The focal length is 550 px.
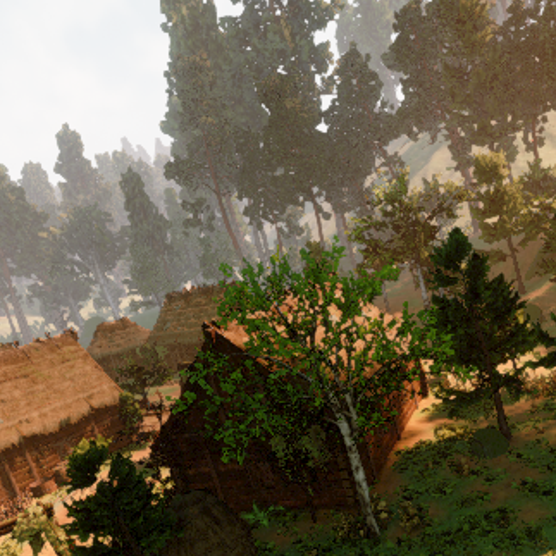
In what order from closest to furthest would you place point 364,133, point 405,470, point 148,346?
point 405,470 → point 148,346 → point 364,133

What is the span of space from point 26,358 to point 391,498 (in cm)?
2716

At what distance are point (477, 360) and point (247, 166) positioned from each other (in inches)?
2643

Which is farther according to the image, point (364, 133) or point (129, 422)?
point (364, 133)

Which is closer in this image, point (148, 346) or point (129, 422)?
point (129, 422)

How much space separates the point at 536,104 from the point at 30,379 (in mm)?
57904

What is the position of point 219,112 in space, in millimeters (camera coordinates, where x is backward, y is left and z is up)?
(-86474, 7344, 22983)

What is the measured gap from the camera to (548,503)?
16086 mm

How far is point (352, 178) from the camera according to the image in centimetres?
8155

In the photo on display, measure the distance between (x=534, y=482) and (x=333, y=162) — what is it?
6430cm

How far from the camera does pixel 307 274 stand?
1734cm

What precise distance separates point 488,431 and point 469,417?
460cm

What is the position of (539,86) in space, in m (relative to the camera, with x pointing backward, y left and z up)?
(-63.74, -30.86, 22.28)

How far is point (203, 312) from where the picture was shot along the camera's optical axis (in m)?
59.4

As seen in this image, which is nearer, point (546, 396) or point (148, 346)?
point (546, 396)

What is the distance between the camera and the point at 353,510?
65.4 ft

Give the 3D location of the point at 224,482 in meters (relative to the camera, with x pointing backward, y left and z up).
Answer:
(-22.76, 2.14, -8.57)

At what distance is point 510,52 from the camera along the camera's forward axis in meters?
63.9

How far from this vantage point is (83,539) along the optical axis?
15.9 metres

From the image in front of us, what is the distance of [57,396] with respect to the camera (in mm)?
36468

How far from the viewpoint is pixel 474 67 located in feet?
222

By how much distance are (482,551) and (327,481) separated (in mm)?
6966

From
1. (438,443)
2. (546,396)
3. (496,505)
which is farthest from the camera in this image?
(546,396)
